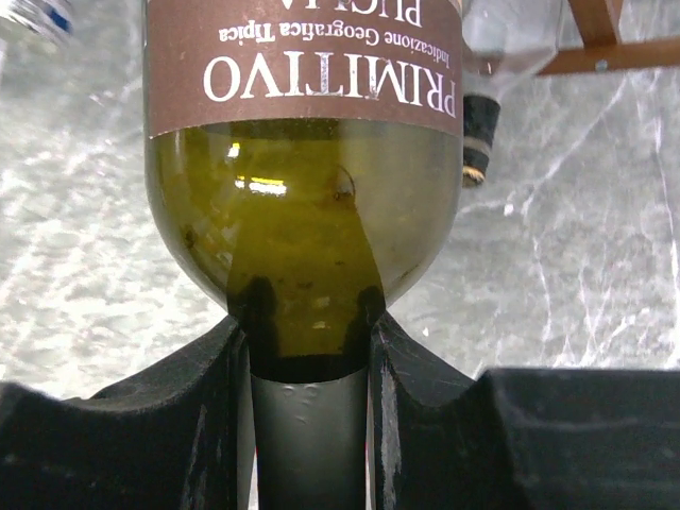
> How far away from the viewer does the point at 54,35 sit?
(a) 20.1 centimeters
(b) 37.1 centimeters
a
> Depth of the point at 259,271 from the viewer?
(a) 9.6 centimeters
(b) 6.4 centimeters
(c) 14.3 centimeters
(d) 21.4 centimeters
a
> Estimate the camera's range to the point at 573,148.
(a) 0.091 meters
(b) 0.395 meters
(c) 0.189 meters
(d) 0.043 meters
b
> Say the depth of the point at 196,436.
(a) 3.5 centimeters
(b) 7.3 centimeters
b
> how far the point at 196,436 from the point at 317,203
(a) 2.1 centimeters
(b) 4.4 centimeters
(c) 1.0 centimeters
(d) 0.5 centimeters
b
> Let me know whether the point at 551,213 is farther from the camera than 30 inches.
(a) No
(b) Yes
a
